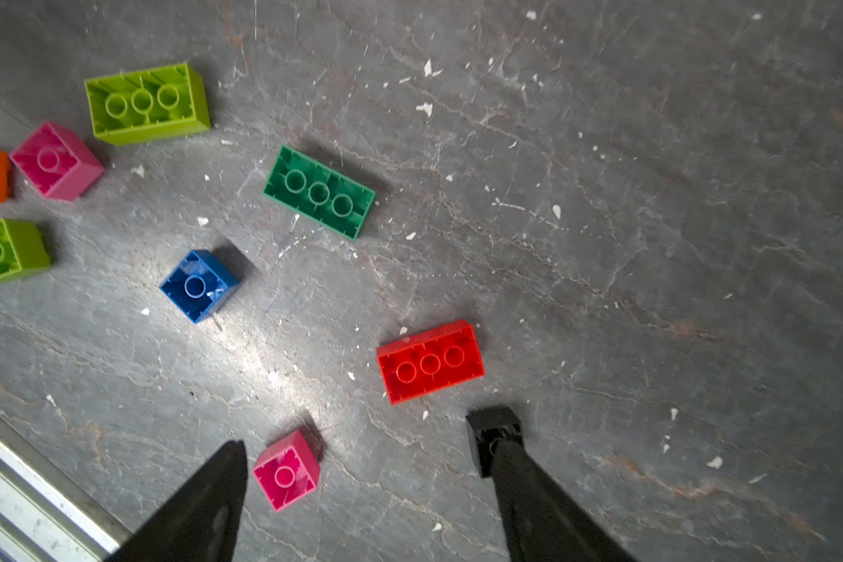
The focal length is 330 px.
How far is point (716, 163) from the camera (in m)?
0.23
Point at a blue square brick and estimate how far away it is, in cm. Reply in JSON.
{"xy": [198, 287], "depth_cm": 21.5}
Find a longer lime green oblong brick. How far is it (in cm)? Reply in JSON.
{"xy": [146, 105], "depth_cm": 20.8}
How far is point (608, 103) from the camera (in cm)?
22.5
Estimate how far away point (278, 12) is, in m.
0.22
